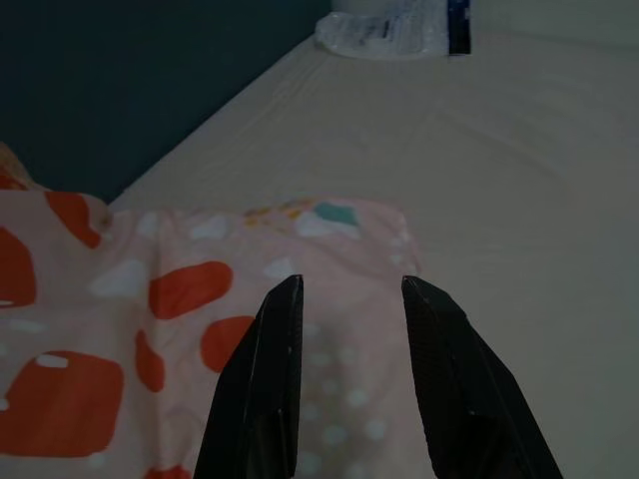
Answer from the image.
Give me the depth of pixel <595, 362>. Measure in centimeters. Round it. around 36 centimeters
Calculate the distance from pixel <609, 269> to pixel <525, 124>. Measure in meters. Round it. around 0.27 meters
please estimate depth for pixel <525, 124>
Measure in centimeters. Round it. around 60 centimeters
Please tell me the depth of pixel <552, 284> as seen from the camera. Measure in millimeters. around 413 millimeters
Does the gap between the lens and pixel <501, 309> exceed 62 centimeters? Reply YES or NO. NO
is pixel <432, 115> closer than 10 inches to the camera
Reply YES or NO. NO
